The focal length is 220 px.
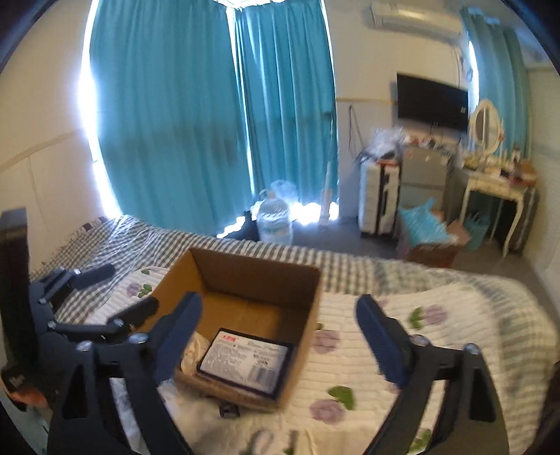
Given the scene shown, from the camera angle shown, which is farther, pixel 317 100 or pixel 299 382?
pixel 317 100

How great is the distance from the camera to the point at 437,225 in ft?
3.64

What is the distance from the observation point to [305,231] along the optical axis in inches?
76.76

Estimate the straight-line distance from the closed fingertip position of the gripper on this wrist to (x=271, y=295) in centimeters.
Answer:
22.4

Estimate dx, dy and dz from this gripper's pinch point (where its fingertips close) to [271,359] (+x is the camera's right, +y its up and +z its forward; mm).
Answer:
(-12, -116, 104)

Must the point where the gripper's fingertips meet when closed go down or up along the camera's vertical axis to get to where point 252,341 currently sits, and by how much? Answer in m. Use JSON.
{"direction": "down", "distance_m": 0.104}

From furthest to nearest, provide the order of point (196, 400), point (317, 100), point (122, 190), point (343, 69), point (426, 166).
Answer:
1. point (317, 100)
2. point (343, 69)
3. point (426, 166)
4. point (122, 190)
5. point (196, 400)

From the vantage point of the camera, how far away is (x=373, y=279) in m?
0.40

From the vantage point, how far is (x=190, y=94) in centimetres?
122.4

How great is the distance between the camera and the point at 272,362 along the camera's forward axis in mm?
229

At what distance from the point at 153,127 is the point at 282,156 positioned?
133.8 cm

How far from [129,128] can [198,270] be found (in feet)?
3.51

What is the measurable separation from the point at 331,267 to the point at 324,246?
4.339 feet

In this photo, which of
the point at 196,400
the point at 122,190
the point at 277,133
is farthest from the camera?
the point at 277,133

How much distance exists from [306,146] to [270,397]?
2074mm

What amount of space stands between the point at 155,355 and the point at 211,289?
1.114 feet

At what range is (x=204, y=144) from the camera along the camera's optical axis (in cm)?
149.2

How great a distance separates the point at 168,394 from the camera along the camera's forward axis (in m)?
0.23

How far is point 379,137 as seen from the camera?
1.47 metres

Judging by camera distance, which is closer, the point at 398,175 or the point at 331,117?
the point at 398,175

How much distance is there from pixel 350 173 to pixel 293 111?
0.81 m

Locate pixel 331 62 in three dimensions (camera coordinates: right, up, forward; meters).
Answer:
(0.480, 1.592, 1.474)

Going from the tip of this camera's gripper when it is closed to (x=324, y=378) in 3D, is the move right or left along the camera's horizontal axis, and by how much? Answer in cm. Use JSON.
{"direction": "right", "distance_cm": 6.4}

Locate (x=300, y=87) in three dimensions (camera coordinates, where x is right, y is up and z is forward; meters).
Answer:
(0.199, 1.381, 1.673)

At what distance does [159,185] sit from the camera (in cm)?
116.7

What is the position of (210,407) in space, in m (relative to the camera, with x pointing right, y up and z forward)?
(-0.090, -0.227, 0.205)

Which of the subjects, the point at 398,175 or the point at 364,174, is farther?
the point at 364,174
